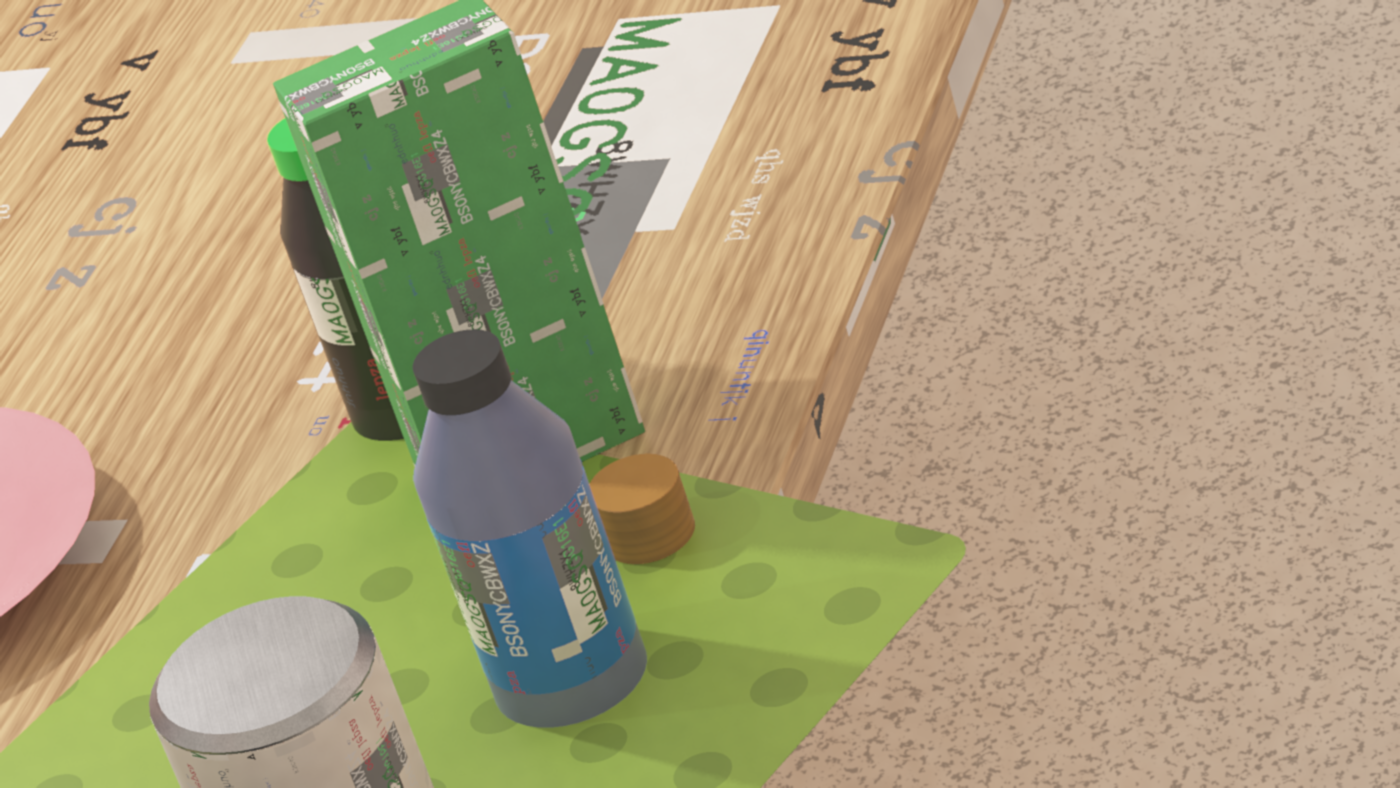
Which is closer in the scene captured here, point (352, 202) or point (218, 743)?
point (218, 743)

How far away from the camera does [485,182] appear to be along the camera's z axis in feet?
4.752

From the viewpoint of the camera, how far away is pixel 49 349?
5.535 ft

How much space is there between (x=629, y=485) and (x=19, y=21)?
0.610 m

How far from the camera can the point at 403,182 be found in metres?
1.436

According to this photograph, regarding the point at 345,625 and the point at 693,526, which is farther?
the point at 693,526

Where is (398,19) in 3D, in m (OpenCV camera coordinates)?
(-0.136, -0.169, 1.845)

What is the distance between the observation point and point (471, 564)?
1.357 metres

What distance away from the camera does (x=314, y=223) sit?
4.962ft

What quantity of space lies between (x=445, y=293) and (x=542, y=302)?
0.038 meters

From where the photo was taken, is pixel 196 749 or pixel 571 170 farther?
pixel 571 170

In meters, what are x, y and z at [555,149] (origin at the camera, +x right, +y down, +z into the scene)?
(-0.061, -0.103, 1.713)

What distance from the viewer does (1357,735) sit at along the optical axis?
7.315ft

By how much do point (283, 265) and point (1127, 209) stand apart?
1.120 meters

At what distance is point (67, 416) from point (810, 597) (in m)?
0.374

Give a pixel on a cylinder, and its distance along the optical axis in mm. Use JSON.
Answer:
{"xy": [643, 508], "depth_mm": 1443}

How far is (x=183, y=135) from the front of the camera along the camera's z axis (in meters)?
1.808

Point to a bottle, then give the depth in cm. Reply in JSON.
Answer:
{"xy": [521, 539], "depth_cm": 134.8}

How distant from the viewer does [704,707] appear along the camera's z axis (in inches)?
54.34
